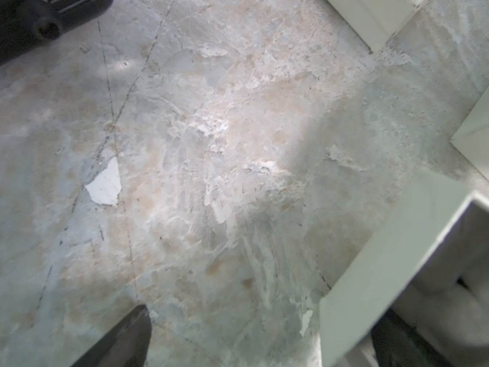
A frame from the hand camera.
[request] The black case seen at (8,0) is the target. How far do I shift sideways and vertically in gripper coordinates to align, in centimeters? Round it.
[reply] left 10 cm, up 10 cm
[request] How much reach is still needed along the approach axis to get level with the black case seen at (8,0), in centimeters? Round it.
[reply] 5 cm
